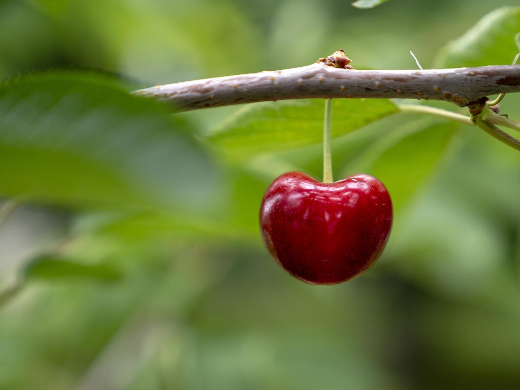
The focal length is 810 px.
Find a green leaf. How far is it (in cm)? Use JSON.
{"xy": [292, 123], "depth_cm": 17.1}
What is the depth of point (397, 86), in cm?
14.0
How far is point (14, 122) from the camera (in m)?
0.113
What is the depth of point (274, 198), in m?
0.153
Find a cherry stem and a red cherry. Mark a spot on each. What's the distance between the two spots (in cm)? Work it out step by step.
Cherry stem: pixel (327, 143), depth ≈ 15.9 cm
Red cherry: pixel (325, 225), depth ≈ 15.0 cm
Gap in the image plane ≈ 1.6 cm
Depth gap = 15.9 − 15.0 = 0.9 cm
Distance = √(gap in the image plane² + depth gap²) = √(1.6² + 0.9²) = 1.8 cm
